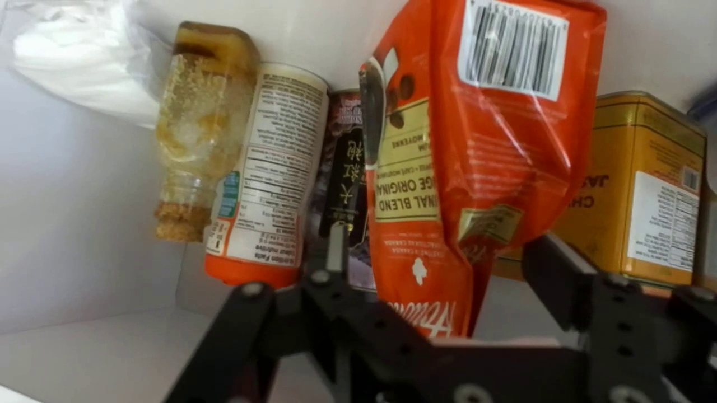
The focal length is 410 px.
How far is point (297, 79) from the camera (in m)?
0.26
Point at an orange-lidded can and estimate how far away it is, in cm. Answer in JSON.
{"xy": [269, 168], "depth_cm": 25.7}
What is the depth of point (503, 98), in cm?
14.4
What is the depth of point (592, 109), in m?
0.15
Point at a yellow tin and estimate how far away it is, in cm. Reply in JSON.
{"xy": [655, 191], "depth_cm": 21.8}
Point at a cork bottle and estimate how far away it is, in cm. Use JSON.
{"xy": [201, 118], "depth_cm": 22.3}
